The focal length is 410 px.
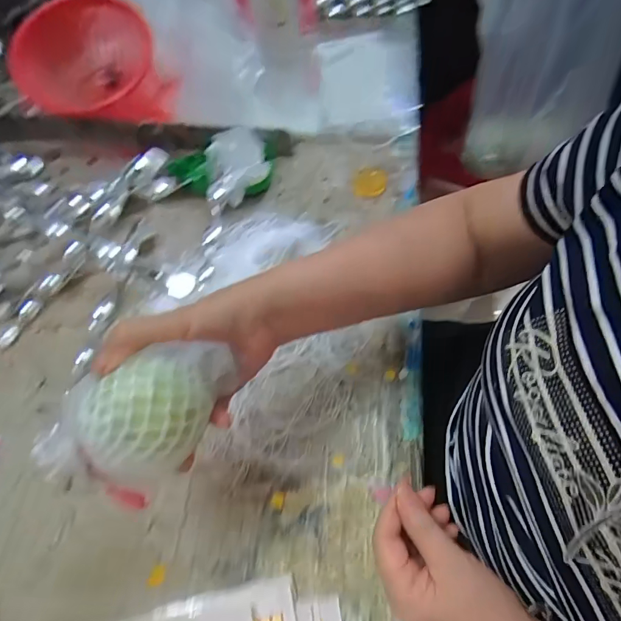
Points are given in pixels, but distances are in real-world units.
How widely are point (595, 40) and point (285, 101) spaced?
527mm

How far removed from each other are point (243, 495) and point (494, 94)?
0.720 metres

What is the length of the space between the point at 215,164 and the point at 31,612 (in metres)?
0.526

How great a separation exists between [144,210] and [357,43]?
0.433 metres

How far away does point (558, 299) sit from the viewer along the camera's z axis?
23.3 cm

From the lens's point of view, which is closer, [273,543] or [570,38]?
[273,543]

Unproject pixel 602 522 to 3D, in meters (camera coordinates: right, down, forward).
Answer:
(0.148, 0.107, 0.184)

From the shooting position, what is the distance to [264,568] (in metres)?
0.311

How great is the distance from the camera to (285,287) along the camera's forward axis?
0.307m

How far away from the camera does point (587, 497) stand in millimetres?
193

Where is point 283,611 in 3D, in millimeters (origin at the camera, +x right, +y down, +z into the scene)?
(-21, 233, 290)

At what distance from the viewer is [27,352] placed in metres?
0.474

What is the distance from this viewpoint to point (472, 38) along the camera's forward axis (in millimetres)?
924

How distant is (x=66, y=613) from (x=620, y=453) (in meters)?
0.406

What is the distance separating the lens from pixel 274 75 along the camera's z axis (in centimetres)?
79.0

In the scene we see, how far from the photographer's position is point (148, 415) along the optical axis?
9.25 inches

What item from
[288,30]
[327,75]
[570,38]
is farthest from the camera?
[327,75]

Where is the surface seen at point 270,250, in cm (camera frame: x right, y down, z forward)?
(-4.4, -6.3, 49.8)

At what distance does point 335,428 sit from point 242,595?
0.513ft

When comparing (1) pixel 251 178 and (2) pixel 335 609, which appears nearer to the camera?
(2) pixel 335 609

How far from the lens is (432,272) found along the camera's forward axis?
1.092 feet

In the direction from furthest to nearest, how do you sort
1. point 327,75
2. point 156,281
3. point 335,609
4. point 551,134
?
point 327,75 → point 551,134 → point 156,281 → point 335,609

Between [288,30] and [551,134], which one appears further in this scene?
[288,30]
